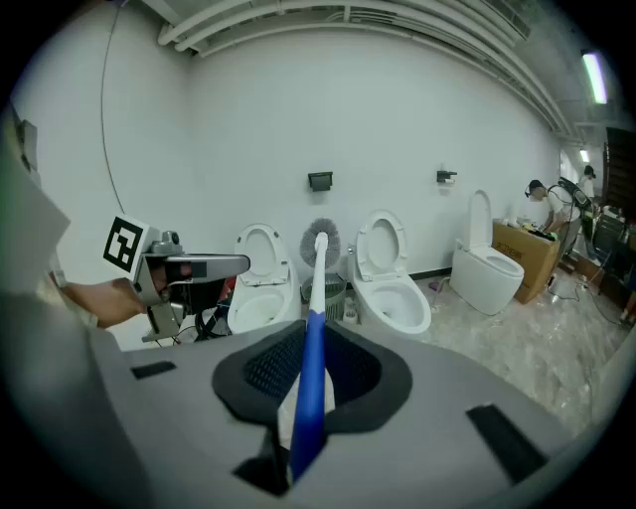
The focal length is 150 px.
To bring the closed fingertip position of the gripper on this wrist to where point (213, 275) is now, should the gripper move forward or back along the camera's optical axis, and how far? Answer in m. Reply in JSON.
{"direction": "forward", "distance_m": 0.053}

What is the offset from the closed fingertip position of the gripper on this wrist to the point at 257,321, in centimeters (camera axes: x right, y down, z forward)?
(-40.4, 43.4, 81.9)

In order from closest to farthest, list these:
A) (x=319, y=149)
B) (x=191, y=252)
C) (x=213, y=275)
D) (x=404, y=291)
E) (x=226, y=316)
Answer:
(x=213, y=275) < (x=404, y=291) < (x=319, y=149) < (x=226, y=316) < (x=191, y=252)

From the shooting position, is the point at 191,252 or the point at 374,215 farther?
the point at 191,252

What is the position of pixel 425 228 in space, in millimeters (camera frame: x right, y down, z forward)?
(1032, -210, 1256)

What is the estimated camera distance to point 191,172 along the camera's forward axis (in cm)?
103.3

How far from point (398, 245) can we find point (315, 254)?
2.714 feet

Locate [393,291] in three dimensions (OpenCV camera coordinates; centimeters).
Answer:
(52.1, 29.1, 96.4)

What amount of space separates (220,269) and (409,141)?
151.3cm

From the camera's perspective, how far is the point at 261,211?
119.7cm

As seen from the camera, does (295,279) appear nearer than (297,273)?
Yes

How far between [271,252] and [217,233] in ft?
2.370

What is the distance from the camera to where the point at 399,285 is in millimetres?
911

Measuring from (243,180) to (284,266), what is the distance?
0.794 meters

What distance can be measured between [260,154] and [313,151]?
41.5 cm

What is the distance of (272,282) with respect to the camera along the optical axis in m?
1.000

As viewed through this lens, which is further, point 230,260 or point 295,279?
point 295,279

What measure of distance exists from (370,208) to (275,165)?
83.9 centimetres

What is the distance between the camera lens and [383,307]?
98.6 centimetres

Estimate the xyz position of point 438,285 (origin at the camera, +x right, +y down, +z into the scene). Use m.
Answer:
(1.257, 0.374, 1.301)

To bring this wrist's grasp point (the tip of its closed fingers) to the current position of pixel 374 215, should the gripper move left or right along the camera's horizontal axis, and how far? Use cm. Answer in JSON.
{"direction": "right", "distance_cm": 35.9}

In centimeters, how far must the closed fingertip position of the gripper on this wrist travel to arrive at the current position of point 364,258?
87.7

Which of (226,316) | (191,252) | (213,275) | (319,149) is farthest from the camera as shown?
(191,252)

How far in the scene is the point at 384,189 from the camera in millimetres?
1137

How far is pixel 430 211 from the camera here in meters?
1.193

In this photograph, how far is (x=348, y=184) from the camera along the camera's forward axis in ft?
3.701

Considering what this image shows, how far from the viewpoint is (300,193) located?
1.151 meters
